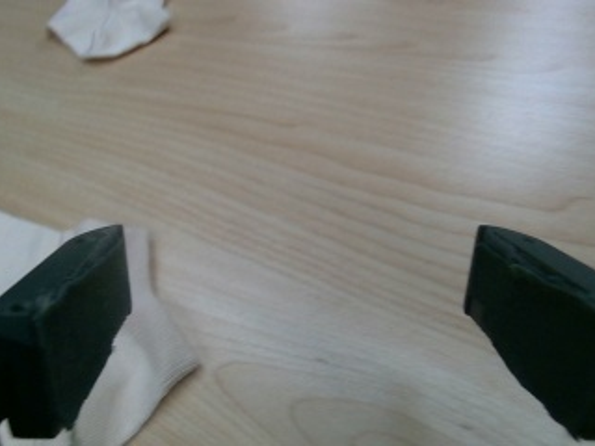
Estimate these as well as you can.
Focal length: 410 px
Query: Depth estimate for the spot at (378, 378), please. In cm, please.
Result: 14.0 centimetres.
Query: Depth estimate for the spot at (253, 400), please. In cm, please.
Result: 13.7 centimetres.
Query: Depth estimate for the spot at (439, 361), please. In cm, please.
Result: 14.3 centimetres.
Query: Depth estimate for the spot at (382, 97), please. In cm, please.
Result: 22.8 centimetres.
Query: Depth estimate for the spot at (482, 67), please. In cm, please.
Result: 23.9 centimetres.
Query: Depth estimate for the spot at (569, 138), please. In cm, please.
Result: 20.2 centimetres.
